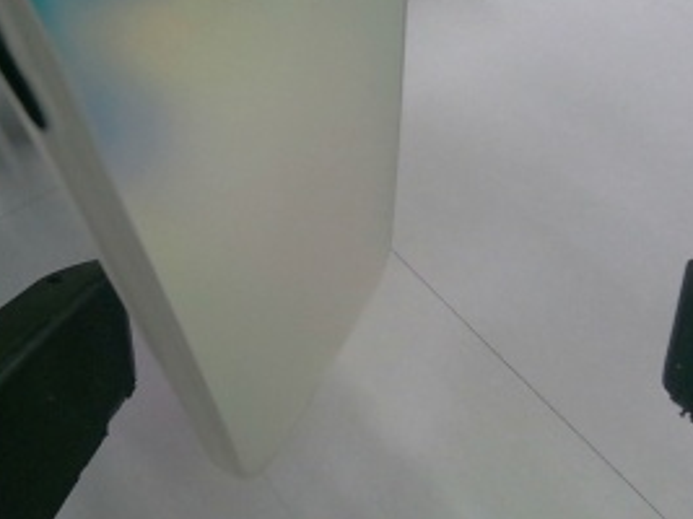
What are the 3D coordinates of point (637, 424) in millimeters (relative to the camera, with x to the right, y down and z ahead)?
(99, 56, 193)

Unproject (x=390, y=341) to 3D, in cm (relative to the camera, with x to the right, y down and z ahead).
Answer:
(1.7, 3.1, 21.5)

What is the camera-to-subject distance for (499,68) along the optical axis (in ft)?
0.974

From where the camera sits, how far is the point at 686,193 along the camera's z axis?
0.246m

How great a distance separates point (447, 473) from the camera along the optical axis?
0.188 metres

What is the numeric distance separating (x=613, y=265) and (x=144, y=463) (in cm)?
19.3

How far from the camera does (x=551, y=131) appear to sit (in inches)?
10.63

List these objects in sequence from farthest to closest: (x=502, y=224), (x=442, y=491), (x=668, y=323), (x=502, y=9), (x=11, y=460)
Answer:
(x=502, y=9), (x=502, y=224), (x=668, y=323), (x=442, y=491), (x=11, y=460)

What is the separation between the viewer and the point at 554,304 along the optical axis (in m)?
0.220

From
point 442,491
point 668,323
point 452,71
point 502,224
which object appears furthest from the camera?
point 452,71

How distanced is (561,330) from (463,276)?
4.3 cm

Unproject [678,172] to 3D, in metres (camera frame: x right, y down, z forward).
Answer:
(0.149, -0.039, 0.252)

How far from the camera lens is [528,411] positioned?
7.79 inches

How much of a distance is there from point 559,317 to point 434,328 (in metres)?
0.048

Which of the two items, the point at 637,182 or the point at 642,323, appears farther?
the point at 637,182

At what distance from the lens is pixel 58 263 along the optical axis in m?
0.244

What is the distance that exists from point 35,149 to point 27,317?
24.9cm

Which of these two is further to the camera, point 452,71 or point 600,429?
point 452,71

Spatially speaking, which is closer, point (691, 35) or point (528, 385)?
point (528, 385)

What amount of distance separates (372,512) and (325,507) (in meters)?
0.015

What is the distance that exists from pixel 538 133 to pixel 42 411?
0.252 m

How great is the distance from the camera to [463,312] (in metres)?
0.220

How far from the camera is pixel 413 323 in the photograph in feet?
0.719
